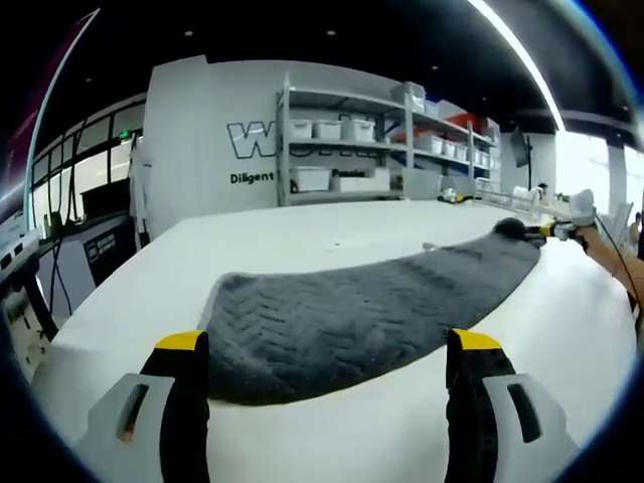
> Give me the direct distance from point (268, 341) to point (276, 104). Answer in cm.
278.5
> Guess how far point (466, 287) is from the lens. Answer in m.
0.226
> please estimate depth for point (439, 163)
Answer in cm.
334.9
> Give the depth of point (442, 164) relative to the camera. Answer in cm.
337.3
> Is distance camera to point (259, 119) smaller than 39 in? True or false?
false
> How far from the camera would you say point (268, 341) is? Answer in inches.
5.9
